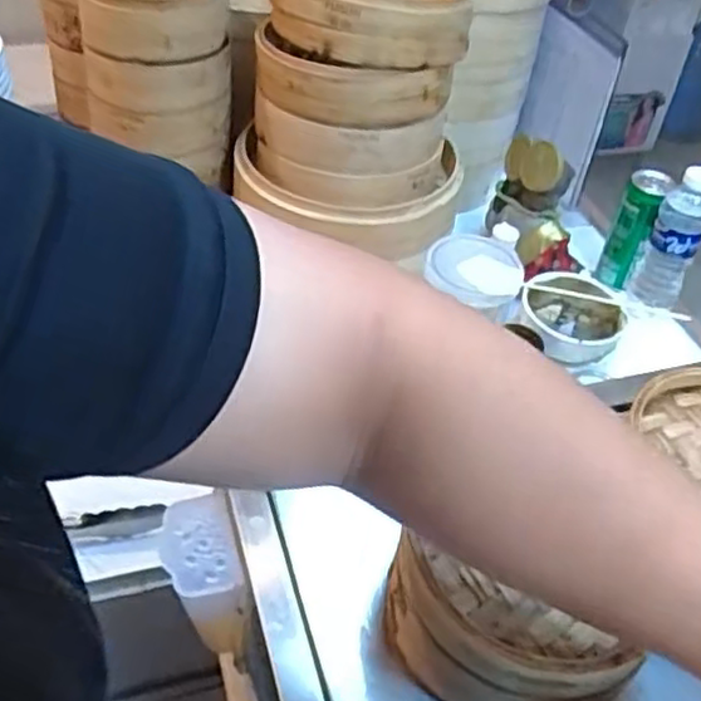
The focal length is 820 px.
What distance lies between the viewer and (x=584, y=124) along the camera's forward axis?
101.5 cm

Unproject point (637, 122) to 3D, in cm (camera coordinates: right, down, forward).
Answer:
(93.3, -74.2, 258.1)

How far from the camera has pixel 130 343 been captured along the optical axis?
10.25 inches

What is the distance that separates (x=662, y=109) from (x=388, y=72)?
2086mm

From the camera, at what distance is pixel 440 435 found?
1.087 ft

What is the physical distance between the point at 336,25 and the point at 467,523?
1.650 ft

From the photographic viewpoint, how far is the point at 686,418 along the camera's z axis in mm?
557

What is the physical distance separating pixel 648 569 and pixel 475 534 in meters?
0.07

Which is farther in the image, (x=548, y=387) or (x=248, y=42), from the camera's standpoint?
(x=248, y=42)

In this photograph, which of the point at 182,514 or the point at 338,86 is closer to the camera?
the point at 182,514

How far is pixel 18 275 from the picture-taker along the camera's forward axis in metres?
0.23

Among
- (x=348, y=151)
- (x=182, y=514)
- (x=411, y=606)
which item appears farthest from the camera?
(x=348, y=151)

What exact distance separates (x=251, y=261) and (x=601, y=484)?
160 millimetres

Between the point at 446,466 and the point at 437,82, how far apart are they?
52.0 cm

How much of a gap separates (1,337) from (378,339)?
14.3 cm

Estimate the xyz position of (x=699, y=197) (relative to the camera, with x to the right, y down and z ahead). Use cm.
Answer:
(37.0, -16.3, 85.5)

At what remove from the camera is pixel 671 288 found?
936mm

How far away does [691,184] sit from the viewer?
0.85 metres

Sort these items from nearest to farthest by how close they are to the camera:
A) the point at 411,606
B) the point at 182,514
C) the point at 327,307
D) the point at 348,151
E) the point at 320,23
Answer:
1. the point at 327,307
2. the point at 411,606
3. the point at 182,514
4. the point at 320,23
5. the point at 348,151

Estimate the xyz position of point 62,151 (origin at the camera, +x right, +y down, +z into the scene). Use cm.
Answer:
(-8.9, -6.2, 24.7)

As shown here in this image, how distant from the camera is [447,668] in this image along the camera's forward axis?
1.514 ft

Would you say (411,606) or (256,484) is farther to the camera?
(411,606)

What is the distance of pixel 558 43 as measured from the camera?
0.98m
